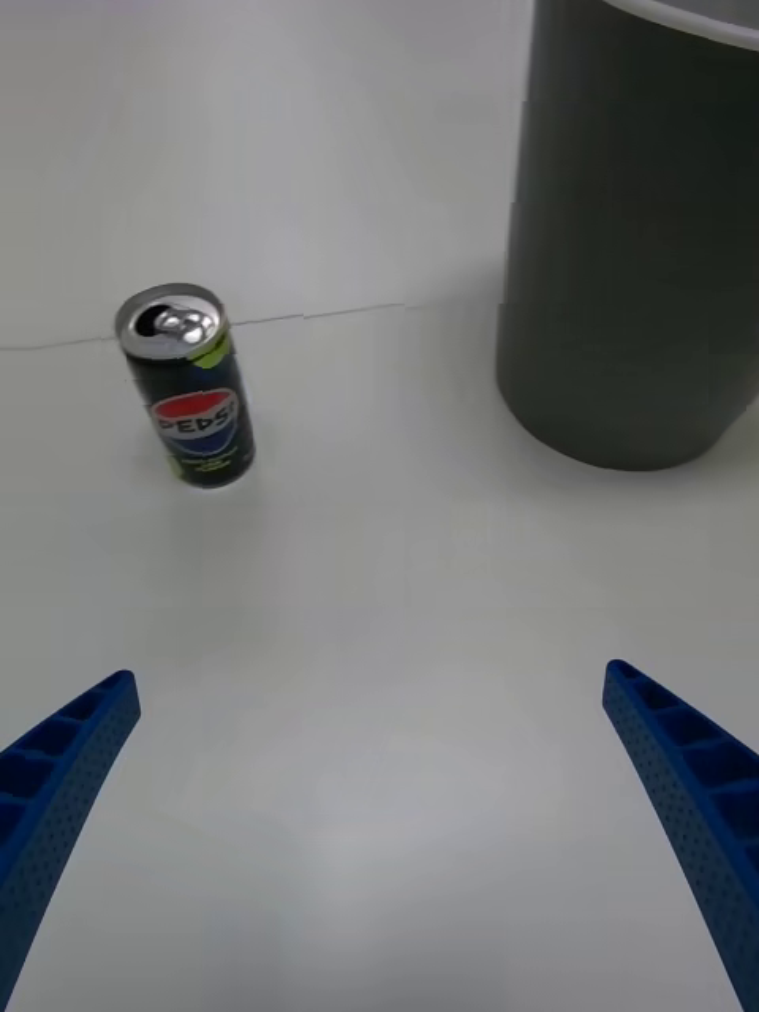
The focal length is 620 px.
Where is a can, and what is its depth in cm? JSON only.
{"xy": [182, 356], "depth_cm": 28.3}
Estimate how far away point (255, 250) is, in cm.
48.8
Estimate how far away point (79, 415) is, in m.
0.391
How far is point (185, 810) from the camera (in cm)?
27.4
